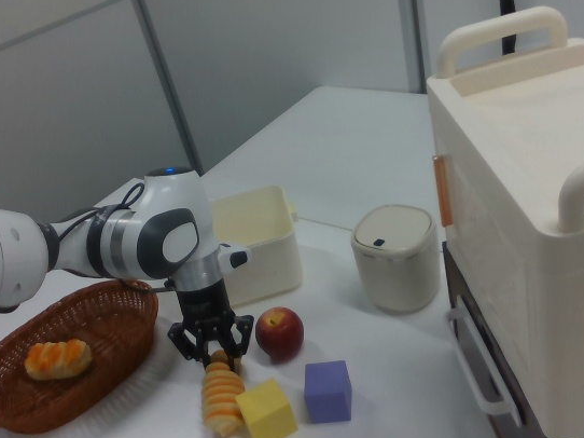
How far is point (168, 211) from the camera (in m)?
0.884
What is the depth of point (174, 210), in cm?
89.2
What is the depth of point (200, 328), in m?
1.016
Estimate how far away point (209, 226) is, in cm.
96.3
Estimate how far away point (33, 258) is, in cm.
67.3
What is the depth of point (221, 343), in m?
1.022
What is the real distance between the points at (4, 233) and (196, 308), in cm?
37.7
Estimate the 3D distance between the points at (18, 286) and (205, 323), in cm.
39.5
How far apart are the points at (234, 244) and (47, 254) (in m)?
0.365
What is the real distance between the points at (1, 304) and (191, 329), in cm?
40.0
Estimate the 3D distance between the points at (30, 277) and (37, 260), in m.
0.019
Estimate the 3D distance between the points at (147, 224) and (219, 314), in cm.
21.3
